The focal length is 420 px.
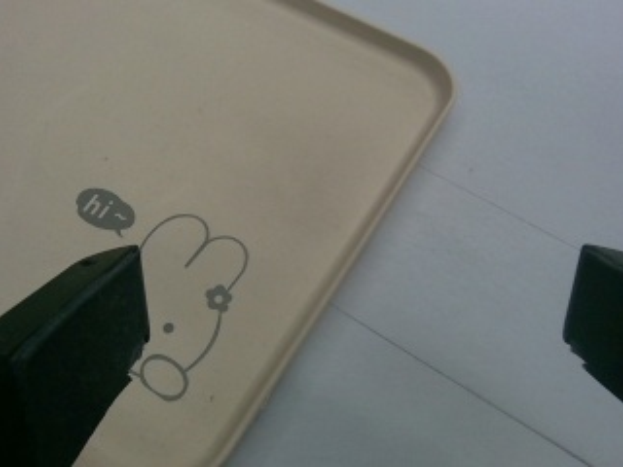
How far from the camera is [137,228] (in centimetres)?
19.6

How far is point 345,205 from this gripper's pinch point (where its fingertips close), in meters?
0.09

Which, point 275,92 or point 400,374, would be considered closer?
point 400,374

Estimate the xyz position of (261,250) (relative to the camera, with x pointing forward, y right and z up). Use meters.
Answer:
(0.193, -0.022, -0.007)

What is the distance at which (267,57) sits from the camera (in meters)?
0.24

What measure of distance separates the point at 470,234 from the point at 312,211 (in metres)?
0.08

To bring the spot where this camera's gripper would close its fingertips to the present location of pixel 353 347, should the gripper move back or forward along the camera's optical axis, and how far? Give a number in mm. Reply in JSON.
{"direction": "forward", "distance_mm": 62}

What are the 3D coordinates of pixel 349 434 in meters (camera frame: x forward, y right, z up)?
(0.160, 0.014, -0.076)

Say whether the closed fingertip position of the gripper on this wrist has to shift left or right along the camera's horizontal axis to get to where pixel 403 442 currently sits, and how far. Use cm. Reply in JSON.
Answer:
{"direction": "right", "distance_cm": 2.5}

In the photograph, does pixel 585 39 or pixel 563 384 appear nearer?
pixel 563 384

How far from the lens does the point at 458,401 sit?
167mm

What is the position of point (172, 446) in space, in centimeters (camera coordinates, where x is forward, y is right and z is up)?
(15.5, -5.1, -7.8)

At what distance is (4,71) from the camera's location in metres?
0.24

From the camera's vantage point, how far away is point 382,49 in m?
0.25

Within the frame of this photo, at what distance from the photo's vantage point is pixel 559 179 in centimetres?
21.7

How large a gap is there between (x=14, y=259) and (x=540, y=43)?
313mm

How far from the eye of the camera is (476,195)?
210 mm

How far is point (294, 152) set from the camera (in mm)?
217

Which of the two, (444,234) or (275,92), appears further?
(275,92)

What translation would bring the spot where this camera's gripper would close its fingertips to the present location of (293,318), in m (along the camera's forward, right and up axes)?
(0.066, -0.017, -0.029)

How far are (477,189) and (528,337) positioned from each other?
75 millimetres

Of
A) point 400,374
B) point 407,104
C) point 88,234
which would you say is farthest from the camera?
point 407,104

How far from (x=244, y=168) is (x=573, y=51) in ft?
0.72

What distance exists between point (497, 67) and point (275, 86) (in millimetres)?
133

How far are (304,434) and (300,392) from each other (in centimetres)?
1.5

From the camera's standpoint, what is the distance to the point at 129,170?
0.21 m

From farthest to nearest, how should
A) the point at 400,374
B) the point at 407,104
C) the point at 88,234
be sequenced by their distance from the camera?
1. the point at 407,104
2. the point at 88,234
3. the point at 400,374
